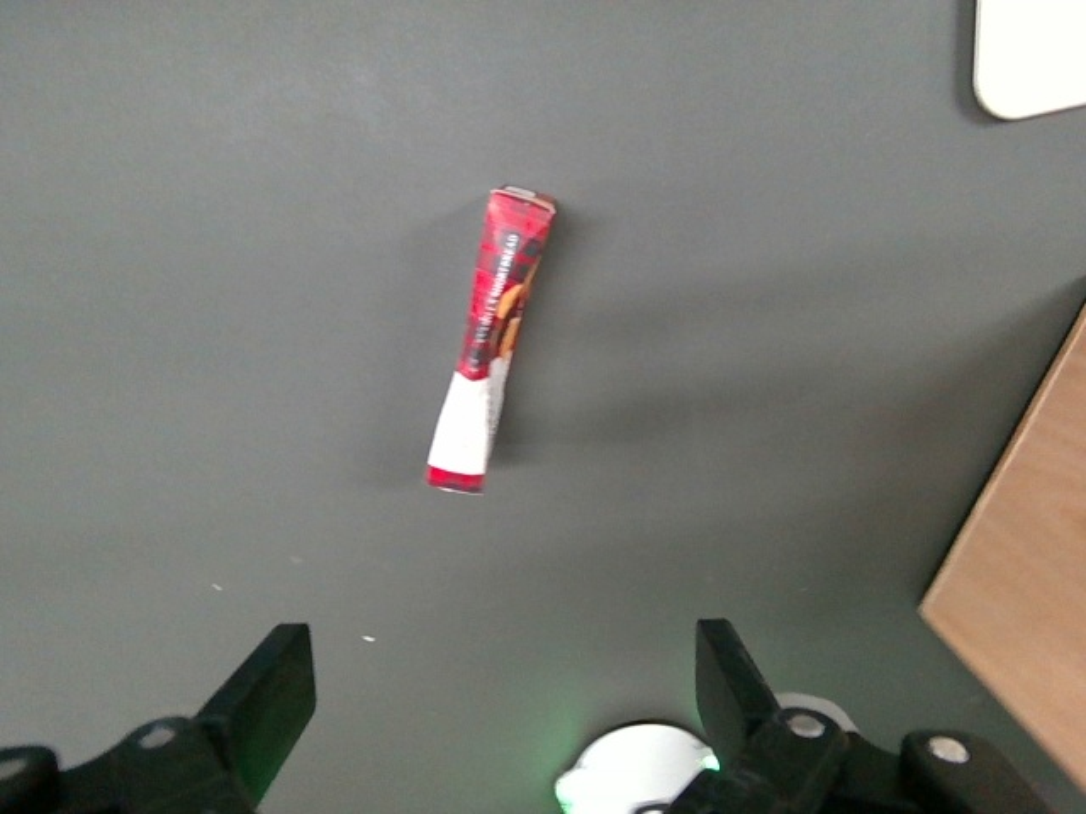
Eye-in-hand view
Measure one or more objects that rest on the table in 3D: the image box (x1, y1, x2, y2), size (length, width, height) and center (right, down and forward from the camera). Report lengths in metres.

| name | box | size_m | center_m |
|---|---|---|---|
| red and white packet | [426, 187, 557, 493] | [0.208, 0.041, 0.107] | [-0.040, -0.054, 0.483] |

